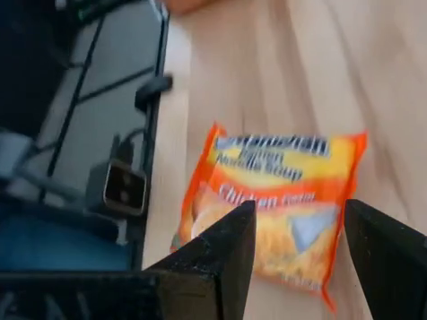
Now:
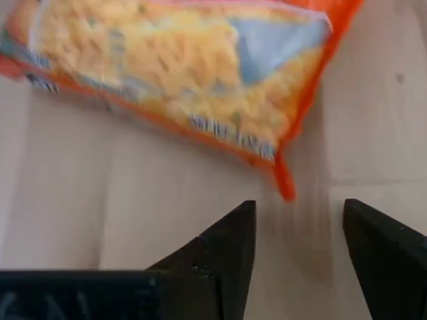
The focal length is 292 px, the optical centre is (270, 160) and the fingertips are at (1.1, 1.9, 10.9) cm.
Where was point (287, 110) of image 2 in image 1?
[324, 261]
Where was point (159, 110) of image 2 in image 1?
[260, 271]
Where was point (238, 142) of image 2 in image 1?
[301, 284]
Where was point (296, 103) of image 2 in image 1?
[328, 256]
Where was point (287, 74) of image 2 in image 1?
[320, 242]
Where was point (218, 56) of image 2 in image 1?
[283, 239]
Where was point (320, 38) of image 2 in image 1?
[334, 216]
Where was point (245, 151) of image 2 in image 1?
[306, 288]
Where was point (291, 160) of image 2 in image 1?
[333, 293]
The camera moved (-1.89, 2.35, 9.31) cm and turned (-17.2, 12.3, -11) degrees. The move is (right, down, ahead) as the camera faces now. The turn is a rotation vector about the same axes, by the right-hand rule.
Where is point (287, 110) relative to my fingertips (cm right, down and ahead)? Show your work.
In image 1: (324, 261)
Lens distortion: small
With the camera's turn undone = (324, 261) rotated by (17.2, -12.3, 11) degrees = (249, 171)
Disparity in y = 171 − 110 = 61 px
Pixels from centre = 171 − 160 = 11 px
Depth = (focal length × move down − pixels from centre × move ahead) ÷ disparity = (292 × 2.35 − 11 × 9.31) ÷ 61 = (686.2 − 102.41) ÷ 61 = 583.79 ÷ 61 = 9.6 cm
Right of the camera = (x − centre x) × depth ÷ focal length = (287 − 270) × 9.6 ÷ 292 = 0.6 cm
Down from the camera = (y − centre y) × depth ÷ focal length = (110 − 160) × 9.6 ÷ 292 = -1.6 cm
Offset = (right, down, depth) − fingertips = (0.6, -1.6, 9.6) − (1.1, 1.9, 10.9) = (-0.5, -3.5, -1.3) cm
Would the fingertips close on that exact spot? no
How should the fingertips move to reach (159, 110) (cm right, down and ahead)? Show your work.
In image 1: (260, 271)
Lens distortion: small
With the camera's turn undone = (260, 271) rotated by (17.2, -12.3, 11) degrees = (186, 171)
Disparity in y = 171 − 110 = 61 px
Pixels from centre = 171 − 160 = 11 px
Depth = (focal length × move down − pixels from centre × move ahead) ÷ disparity = (292 × 2.35 − 11 × 9.31) ÷ 61 = (686.2 − 102.41) ÷ 61 = 583.79 ÷ 61 = 9.6 cm
Right of the camera = (x − centre x) × depth ÷ focal length = (159 − 270) × 9.6 ÷ 292 = -3.6 cm
Down from the camera = (y − centre y) × depth ÷ focal length = (110 − 160) × 9.6 ÷ 292 = -1.6 cm
Offset = (right, down, depth) − fingertips = (-3.6, -1.6, 9.6) − (1.1, 1.9, 10.9) = (-4.7, -3.5, -1.3) cm
Would the fingertips close on that exact spot? no
